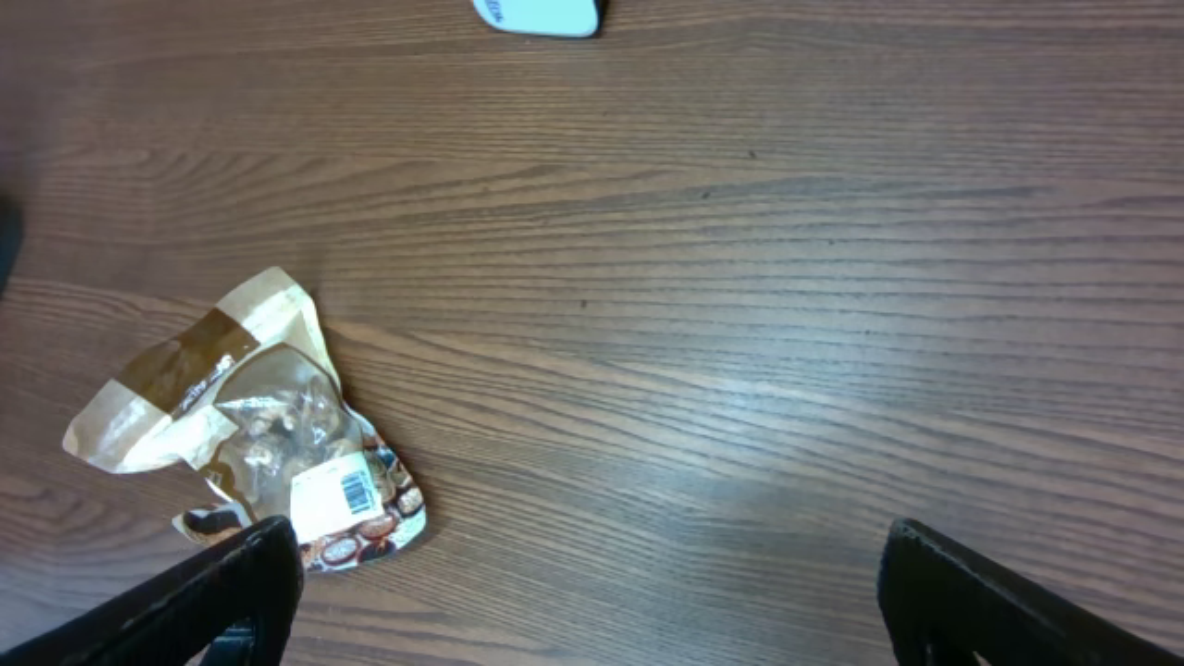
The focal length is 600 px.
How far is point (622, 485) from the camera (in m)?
0.34
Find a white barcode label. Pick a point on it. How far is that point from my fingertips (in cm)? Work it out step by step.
Where the fingertips would meet: pixel (585, 550), depth: about 9.5 cm
White barcode label: pixel (335, 493), depth: about 35.1 cm
Ahead = object depth - fingertip depth = 35.1 - 9.5 = 25.6 cm
Right of the fingertips: about -14.7 cm
Down from the fingertips: about 6.1 cm
Distance = sqrt(ahead^2 + right^2 + down^2) = sqrt(25.6^2 + (-14.7)^2 + 6.1^2) = 30.1 cm
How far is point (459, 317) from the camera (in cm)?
38.9
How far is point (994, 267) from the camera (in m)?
0.30
